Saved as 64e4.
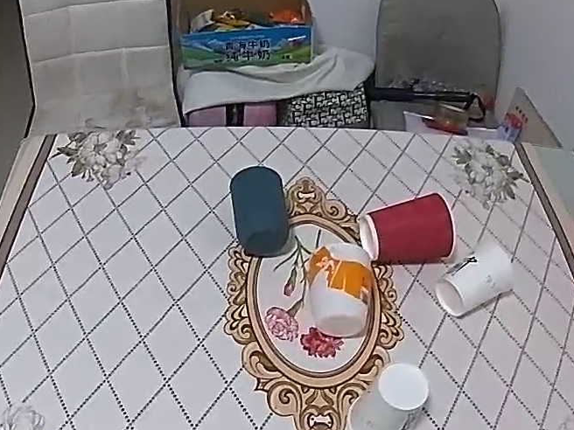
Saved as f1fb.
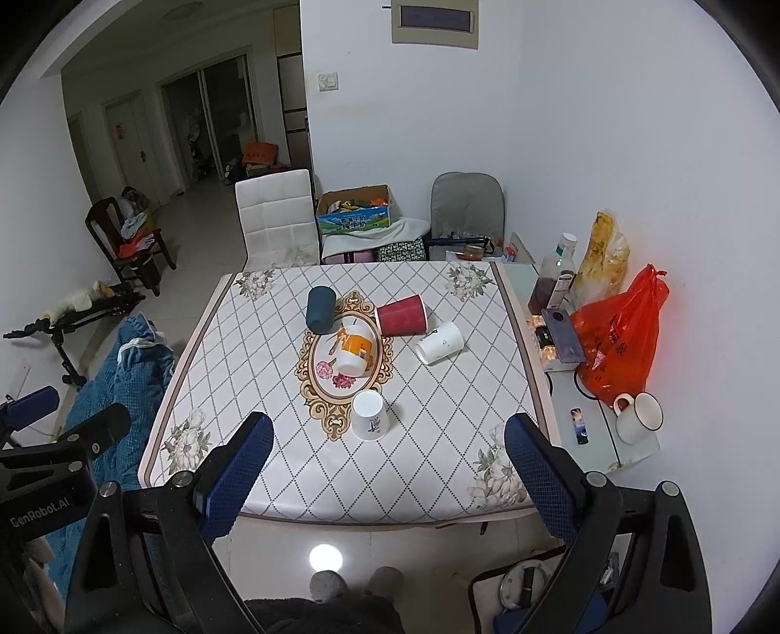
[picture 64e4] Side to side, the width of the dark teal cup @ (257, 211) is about 7.2cm.
